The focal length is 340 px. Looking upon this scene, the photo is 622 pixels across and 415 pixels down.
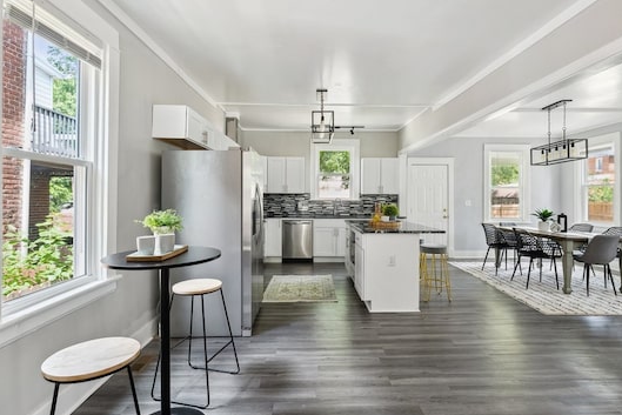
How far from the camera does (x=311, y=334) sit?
10.7ft

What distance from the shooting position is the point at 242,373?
256cm

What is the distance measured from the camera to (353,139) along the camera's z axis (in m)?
7.11

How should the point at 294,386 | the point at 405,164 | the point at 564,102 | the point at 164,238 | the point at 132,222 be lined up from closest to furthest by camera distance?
the point at 164,238, the point at 294,386, the point at 132,222, the point at 564,102, the point at 405,164

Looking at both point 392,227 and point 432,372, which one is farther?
point 392,227

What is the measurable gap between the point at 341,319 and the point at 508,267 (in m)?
4.33

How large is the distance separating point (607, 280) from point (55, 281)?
7166 millimetres

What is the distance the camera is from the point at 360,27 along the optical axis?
2779 millimetres

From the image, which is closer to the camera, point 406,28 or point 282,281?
point 406,28

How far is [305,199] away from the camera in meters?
7.21

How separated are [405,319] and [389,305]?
283 mm

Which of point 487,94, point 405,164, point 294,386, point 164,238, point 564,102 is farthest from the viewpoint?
point 405,164

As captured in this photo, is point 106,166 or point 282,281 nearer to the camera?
point 106,166

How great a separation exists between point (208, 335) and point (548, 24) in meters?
3.92

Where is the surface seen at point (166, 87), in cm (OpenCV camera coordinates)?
(-147, -122, 344)

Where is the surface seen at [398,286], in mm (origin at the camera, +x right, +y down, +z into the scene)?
(998, 898, 3921)

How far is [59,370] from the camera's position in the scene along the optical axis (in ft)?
4.40

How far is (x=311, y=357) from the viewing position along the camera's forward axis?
2.78m

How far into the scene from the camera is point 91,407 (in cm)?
217

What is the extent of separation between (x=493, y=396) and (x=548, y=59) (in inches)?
101

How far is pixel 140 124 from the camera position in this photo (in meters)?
2.96

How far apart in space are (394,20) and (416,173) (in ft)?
16.4

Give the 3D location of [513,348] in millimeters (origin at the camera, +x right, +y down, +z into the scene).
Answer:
(1752, 1219, 2970)
